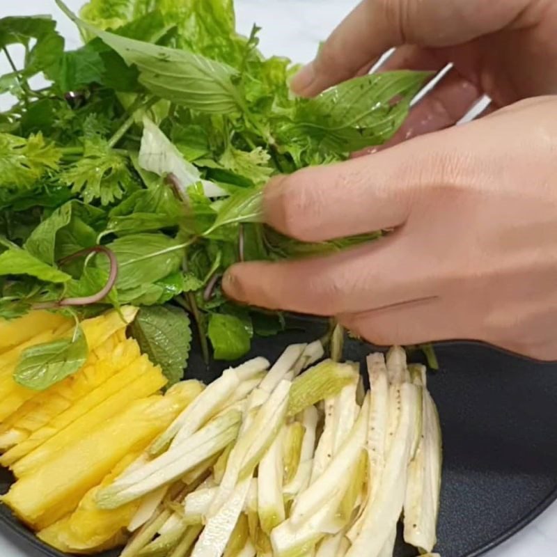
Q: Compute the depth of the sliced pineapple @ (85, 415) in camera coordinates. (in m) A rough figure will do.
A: 0.46
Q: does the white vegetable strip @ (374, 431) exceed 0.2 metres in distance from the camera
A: Yes
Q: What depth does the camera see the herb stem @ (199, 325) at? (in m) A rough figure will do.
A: 0.50
